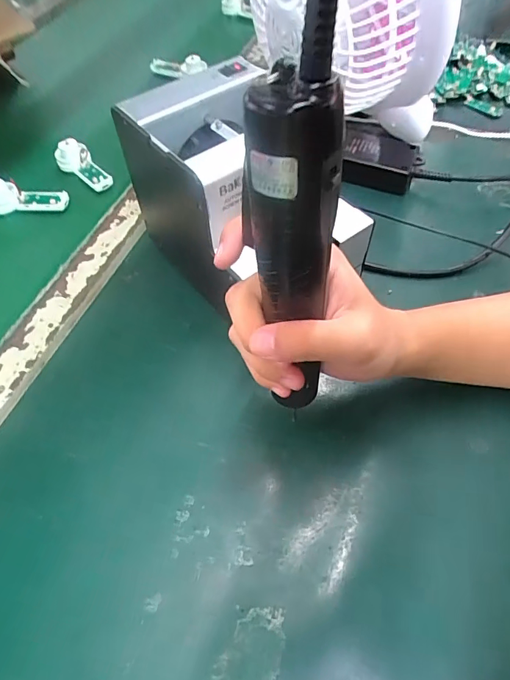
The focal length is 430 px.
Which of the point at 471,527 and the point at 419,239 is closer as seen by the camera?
the point at 471,527

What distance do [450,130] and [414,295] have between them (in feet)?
0.898

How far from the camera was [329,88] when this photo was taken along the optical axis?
15.0cm

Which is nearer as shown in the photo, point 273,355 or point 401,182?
point 273,355

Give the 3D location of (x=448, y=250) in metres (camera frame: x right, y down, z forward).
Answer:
(0.190, -0.087, 0.420)

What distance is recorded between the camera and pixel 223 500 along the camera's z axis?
309 millimetres

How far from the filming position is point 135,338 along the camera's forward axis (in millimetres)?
390

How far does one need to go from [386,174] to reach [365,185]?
27mm

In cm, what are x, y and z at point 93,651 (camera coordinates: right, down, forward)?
(-9.8, 18.9, 26.0)

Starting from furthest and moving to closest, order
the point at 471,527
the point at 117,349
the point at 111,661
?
1. the point at 117,349
2. the point at 471,527
3. the point at 111,661

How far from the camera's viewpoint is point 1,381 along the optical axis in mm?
364

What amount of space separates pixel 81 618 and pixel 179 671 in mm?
70

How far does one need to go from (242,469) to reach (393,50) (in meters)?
0.451

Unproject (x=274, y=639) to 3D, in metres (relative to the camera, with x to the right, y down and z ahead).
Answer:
(0.012, 0.182, 0.261)

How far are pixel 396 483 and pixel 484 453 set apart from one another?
0.074m

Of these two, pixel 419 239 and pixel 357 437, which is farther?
pixel 419 239

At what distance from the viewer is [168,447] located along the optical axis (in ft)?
1.083

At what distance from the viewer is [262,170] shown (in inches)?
6.70

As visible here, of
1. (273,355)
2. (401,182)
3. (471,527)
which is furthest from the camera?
(401,182)

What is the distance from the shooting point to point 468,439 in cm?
32.8

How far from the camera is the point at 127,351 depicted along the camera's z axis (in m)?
0.381

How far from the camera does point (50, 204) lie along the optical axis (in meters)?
0.487

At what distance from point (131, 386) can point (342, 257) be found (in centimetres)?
20.8
